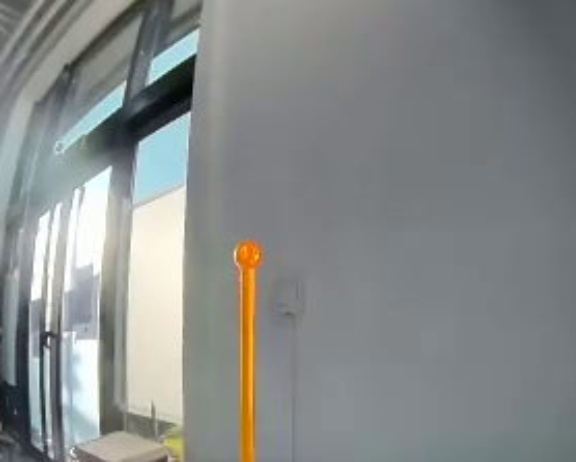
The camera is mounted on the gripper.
pixel (112, 353) depth (from camera) ... 153 cm
depth of pixel (79, 121) ... 287 cm
pixel (357, 249) camera depth ... 77 cm
pixel (168, 411) camera range ... 126 cm
